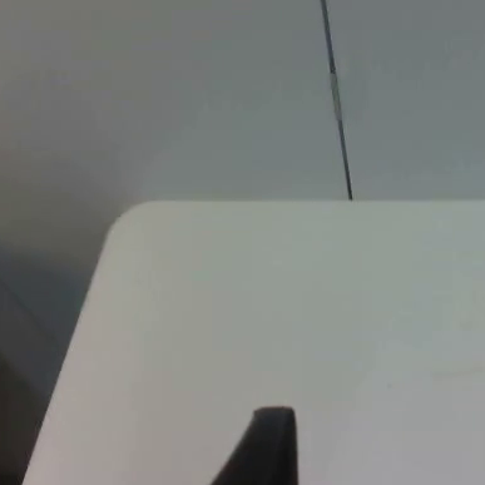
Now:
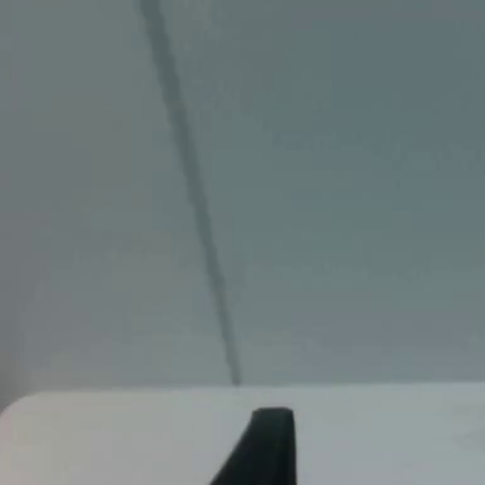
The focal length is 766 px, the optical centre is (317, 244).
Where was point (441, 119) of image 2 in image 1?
out of view
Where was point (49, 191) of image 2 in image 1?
out of view
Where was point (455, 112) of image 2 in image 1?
out of view
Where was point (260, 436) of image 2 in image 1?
on the gripper
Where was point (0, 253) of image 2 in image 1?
[134, 62]
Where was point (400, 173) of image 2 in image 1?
out of view
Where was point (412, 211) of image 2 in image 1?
out of view
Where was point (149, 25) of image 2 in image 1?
out of view
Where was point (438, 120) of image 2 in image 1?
out of view
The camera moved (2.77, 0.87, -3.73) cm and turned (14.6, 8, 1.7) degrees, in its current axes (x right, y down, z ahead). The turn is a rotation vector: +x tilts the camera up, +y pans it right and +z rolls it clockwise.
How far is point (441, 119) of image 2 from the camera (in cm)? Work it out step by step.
Match in image 1: out of view, so can't triangulate
Depth by eye ≈ 52.4 cm
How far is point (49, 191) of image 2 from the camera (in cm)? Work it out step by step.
Match in image 1: out of view, so can't triangulate
Depth by eye ≈ 55.1 cm
